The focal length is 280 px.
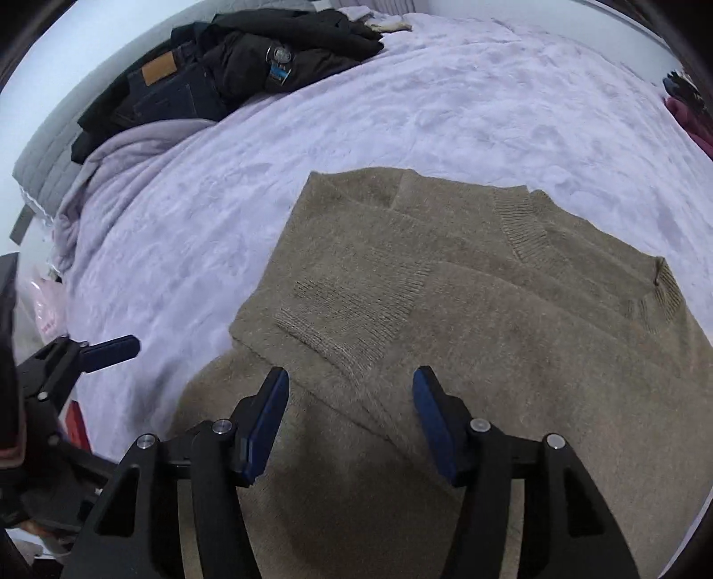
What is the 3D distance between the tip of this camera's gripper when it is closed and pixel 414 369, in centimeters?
3.3

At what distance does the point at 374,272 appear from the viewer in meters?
0.172

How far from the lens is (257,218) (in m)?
0.245

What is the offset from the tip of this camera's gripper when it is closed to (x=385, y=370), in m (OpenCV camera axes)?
(0.017, 0.000, 0.012)

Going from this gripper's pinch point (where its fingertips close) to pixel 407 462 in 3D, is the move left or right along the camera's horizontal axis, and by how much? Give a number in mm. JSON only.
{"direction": "right", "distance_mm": 27}

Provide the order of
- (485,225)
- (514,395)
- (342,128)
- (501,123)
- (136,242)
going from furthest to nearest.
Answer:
1. (136,242)
2. (342,128)
3. (501,123)
4. (485,225)
5. (514,395)

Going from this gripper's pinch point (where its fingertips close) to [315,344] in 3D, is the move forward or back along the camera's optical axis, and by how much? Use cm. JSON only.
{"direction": "forward", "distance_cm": 3.2}

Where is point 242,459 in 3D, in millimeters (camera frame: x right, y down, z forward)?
(-31, 46, 65)

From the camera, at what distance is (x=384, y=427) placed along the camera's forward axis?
0.422 ft

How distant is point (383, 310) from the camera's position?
0.158m

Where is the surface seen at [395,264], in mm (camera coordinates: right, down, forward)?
(29, -24, 170)

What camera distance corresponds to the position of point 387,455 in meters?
0.123

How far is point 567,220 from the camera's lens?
147mm

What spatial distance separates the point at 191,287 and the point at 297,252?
0.397 ft

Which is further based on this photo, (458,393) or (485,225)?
(485,225)

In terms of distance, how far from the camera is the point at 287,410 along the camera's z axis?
0.148 metres

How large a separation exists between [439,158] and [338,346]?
0.181 metres

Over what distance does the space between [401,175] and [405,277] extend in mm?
100

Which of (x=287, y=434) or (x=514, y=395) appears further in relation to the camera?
(x=287, y=434)

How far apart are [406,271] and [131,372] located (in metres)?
0.282

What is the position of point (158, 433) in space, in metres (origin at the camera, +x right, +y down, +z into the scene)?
(-0.165, 0.112, 0.170)

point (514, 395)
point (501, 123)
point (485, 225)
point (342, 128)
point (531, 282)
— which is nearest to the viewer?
point (514, 395)

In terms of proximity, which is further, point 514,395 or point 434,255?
point 434,255

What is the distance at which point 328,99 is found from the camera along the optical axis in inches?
12.92

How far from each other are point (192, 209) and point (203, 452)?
0.340 m

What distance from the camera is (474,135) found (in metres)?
0.209

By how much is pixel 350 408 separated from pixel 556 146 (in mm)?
293
